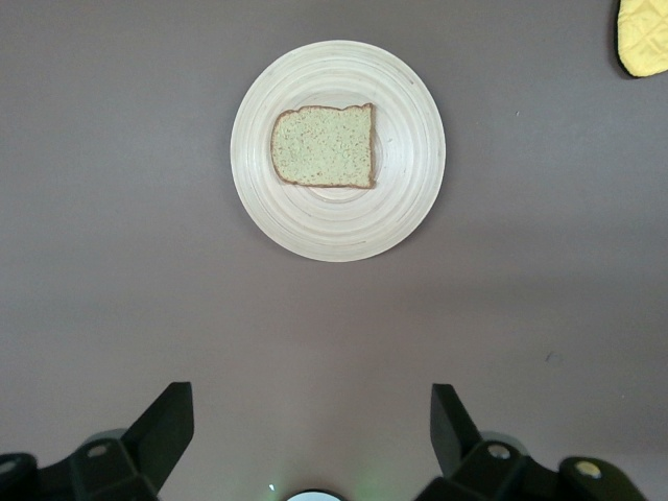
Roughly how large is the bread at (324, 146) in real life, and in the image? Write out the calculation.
Real size: about 14.4 cm
Edges: (270, 148), (372, 146)
Size in the image = sqrt((372 - 270)^2 + (148 - 146)^2) = 102 px
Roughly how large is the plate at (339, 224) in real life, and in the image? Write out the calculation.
Real size: about 30.3 cm
Edges: (338, 41), (338, 261)
Size in the image = 261 - 41 = 220 px
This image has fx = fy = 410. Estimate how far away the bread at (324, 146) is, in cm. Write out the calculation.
Depth = focal length * real size / size in the image = 410 * 14.4 / 102 = 57.9 cm
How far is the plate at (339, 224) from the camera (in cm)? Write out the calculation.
Depth = focal length * real size / size in the image = 410 * 30.3 / 220 = 56.5 cm
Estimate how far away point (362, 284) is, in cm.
63.7
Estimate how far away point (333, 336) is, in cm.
65.1
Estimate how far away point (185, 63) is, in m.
0.591
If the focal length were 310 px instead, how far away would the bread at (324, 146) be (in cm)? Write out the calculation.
Depth = focal length * real size / size in the image = 310 * 14.4 / 102 = 43.8 cm
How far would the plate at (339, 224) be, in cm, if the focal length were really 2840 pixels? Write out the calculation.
Depth = focal length * real size / size in the image = 2840 * 30.3 / 220 = 391.1 cm
